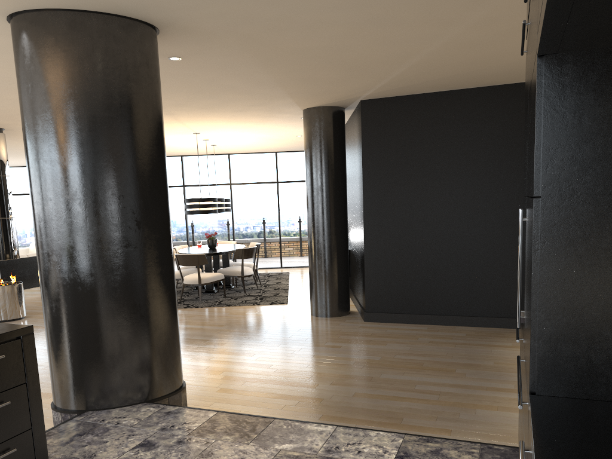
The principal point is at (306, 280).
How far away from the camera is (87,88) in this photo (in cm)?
325

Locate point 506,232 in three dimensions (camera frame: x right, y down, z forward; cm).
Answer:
(228, -54, 599)

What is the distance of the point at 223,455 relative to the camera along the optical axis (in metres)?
2.80

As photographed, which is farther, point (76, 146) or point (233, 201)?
point (233, 201)

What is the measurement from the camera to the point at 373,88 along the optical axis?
576 centimetres

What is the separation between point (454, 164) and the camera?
6.08 metres

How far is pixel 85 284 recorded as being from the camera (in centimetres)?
339

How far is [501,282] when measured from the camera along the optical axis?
240 inches

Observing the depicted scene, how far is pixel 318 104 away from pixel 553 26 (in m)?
5.84

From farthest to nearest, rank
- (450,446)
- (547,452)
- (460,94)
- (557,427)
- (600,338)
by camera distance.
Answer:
1. (460,94)
2. (450,446)
3. (600,338)
4. (557,427)
5. (547,452)

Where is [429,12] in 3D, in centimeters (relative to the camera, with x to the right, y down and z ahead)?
(81, -175, 346)

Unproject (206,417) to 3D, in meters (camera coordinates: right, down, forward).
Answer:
(-0.63, 0.87, 3.32)

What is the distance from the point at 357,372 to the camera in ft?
15.7

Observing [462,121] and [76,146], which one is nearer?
[76,146]

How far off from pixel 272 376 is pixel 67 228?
7.26 ft

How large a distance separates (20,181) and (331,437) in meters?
13.4

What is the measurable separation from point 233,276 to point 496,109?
5.07 m

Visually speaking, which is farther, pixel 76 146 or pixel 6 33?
pixel 6 33

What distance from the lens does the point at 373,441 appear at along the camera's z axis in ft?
9.53

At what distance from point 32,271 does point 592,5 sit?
1043cm

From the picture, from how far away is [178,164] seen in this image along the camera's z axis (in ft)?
40.5

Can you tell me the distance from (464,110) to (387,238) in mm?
1689

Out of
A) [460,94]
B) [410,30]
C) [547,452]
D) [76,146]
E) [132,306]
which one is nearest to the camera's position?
[547,452]
